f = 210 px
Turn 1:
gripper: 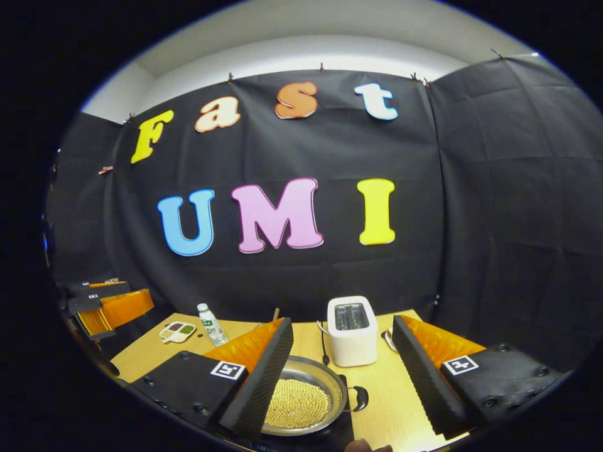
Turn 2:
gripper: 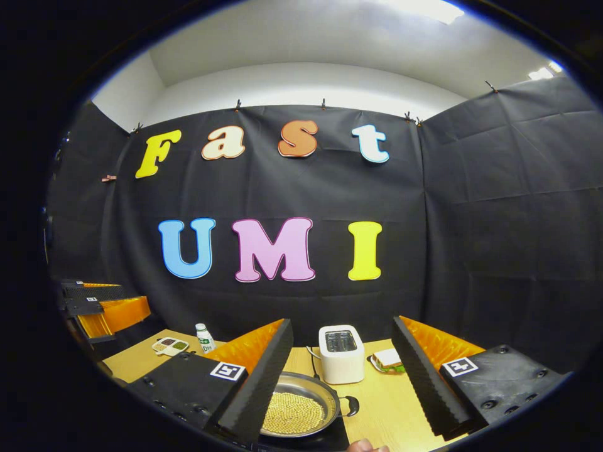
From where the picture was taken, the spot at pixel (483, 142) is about 612 millimetres away.
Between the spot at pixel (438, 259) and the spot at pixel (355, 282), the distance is 461 millimetres.
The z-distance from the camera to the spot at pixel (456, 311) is 672 millimetres.
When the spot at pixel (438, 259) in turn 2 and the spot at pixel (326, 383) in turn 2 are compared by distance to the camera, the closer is the spot at pixel (326, 383) in turn 2.
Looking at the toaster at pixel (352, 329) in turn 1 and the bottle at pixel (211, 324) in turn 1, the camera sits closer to the toaster.
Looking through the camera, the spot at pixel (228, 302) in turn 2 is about 886 millimetres away.
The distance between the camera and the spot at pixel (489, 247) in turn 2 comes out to 582 millimetres.
